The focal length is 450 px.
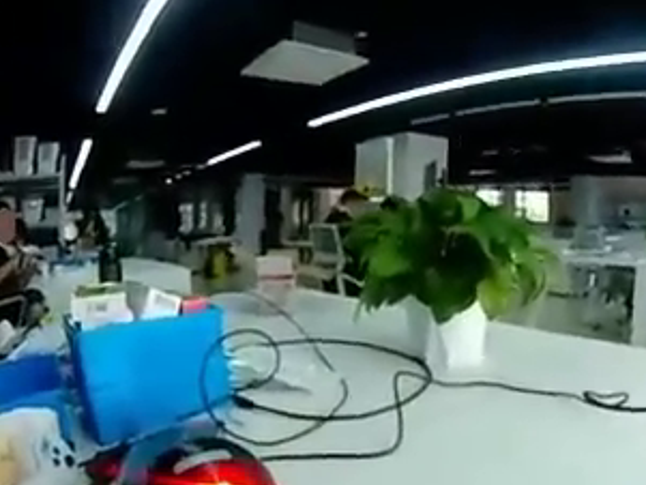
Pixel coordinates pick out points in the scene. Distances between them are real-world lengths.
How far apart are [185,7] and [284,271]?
298.6 cm

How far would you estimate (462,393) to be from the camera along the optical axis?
0.623m

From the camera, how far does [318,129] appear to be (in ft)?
19.480

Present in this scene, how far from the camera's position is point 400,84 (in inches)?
181.39

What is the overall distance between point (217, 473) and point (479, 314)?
1.945 feet

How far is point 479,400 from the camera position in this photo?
59.5cm

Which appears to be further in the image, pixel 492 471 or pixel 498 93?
pixel 498 93

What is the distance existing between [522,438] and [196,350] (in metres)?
0.440

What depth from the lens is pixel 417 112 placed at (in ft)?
17.311

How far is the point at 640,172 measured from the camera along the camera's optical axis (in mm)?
4206

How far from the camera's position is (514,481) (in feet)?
1.235

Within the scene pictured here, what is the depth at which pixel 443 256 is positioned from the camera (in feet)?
2.222

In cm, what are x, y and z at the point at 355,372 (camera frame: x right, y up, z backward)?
(5.0, -22.0, -76.0)

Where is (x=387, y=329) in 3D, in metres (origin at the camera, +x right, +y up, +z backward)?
(0.149, -0.203, -1.049)

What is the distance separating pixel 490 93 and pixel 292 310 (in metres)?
4.311

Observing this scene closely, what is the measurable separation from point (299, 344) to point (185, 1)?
10.633ft

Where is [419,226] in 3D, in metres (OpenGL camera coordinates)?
(0.150, 0.025, -0.699)

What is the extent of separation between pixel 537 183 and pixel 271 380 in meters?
5.015

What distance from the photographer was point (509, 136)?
5.170m

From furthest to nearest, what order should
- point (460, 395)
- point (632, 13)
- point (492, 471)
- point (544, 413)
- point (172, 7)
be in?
point (172, 7)
point (632, 13)
point (460, 395)
point (544, 413)
point (492, 471)

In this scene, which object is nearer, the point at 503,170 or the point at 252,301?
the point at 252,301

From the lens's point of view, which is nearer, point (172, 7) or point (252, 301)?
point (252, 301)

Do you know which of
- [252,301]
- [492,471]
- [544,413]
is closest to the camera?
[492,471]
